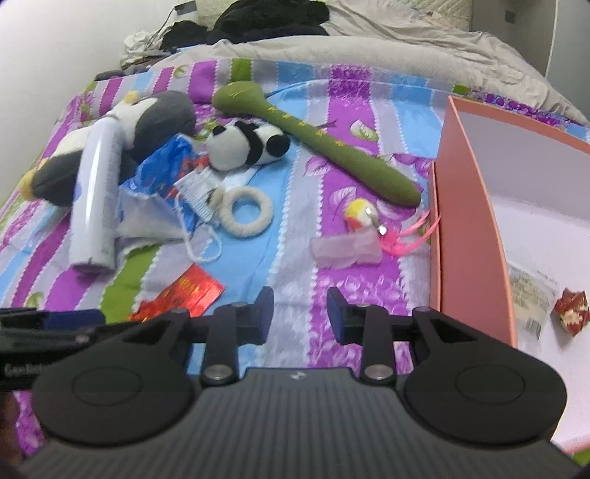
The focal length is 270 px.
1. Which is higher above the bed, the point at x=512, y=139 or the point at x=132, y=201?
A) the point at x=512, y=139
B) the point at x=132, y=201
A
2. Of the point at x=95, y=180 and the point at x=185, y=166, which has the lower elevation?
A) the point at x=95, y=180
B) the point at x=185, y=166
B
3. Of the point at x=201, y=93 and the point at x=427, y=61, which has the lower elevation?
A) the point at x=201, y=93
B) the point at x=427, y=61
A
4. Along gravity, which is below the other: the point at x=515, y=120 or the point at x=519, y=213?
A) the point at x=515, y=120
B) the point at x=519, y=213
B
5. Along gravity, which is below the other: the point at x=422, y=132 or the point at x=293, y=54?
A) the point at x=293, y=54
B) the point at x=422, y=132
B
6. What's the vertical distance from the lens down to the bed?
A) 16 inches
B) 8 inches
B
